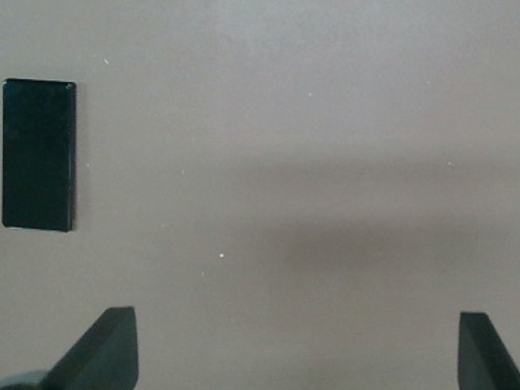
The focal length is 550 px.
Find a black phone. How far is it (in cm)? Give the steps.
Position in the image: (40, 108)
Opposite edges: (39, 81), (39, 228)
Size in the image = 228 - 81 = 147 px
Actual size ~ 15.5 cm
Distance from the camera = focal length * actual size / size in the image = 550 * 15.5 / 147 = 58.0 cm
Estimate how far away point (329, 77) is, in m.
0.560
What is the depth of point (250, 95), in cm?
56.3
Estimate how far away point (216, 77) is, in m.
0.561
